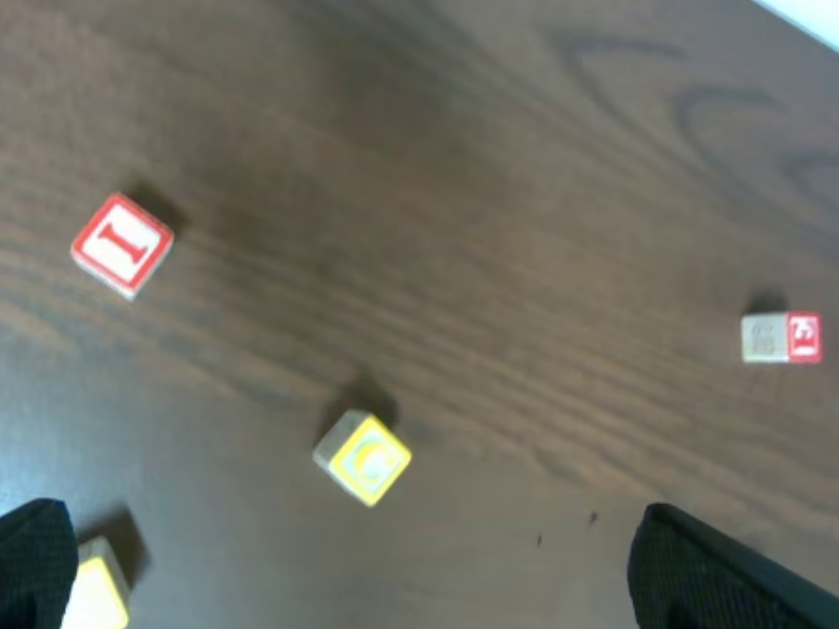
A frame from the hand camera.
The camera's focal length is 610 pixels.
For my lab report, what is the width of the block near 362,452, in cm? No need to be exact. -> 4 cm.
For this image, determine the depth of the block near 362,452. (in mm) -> 273 mm.
